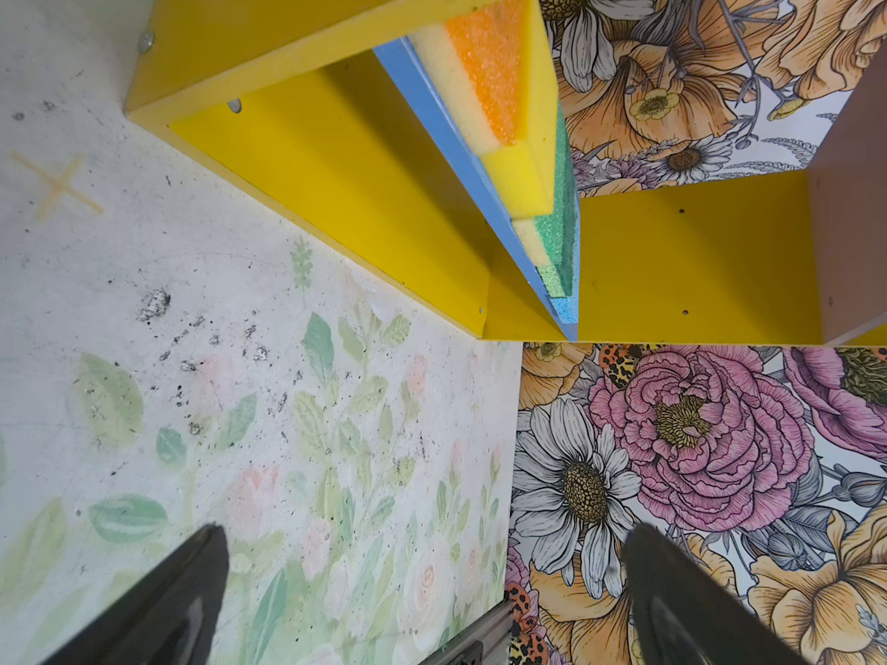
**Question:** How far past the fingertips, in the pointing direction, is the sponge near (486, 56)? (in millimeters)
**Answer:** approximately 111mm

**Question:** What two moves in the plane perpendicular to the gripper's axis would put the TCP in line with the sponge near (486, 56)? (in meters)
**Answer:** 0.02m to the right, 0.10m up

